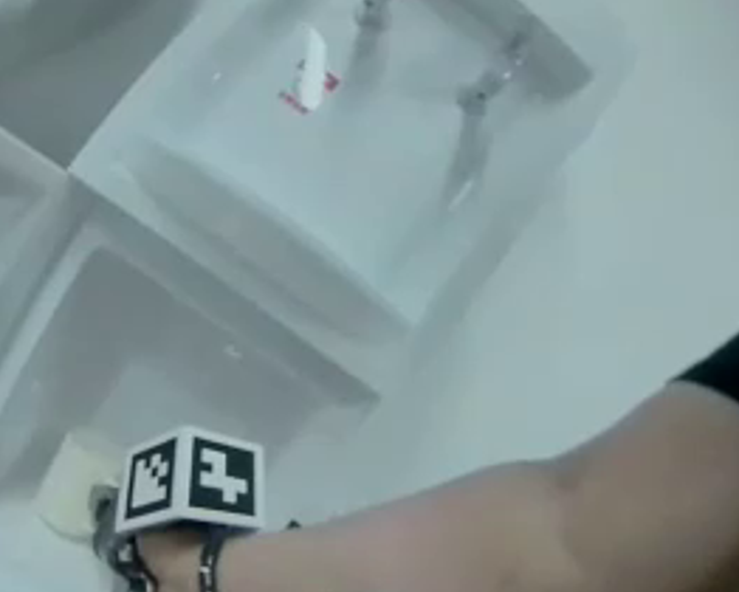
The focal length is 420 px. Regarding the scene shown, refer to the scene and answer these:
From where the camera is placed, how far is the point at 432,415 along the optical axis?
737 millimetres

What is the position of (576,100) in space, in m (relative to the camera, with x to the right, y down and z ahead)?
(0.174, -0.169, 0.346)

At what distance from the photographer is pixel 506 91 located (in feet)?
1.099

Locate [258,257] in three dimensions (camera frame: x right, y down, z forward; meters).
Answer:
(-0.066, -0.024, 0.252)

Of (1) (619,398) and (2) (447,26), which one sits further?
(1) (619,398)

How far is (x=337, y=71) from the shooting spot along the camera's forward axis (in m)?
0.315

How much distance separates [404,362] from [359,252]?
8.5cm

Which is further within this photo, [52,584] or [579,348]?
[579,348]

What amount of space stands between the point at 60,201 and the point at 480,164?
303 mm

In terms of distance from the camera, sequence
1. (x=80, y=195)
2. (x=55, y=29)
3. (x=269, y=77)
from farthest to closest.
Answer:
(x=55, y=29)
(x=269, y=77)
(x=80, y=195)

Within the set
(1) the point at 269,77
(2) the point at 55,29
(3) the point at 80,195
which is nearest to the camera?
(3) the point at 80,195

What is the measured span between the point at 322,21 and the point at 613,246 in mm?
770

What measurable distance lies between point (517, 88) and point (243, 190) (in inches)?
9.04

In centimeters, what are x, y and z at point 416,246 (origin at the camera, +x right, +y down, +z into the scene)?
(3.4, -3.6, 31.7)

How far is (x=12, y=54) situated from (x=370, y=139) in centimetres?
87.0

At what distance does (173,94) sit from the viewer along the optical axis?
10.78 inches

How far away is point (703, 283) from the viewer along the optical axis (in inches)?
36.00

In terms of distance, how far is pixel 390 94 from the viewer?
1.057ft

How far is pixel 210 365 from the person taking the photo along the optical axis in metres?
0.301

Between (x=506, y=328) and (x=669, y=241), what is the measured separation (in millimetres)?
484

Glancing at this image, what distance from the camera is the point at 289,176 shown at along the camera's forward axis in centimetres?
30.4

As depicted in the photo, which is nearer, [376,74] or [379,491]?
[376,74]

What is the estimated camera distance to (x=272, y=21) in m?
0.298
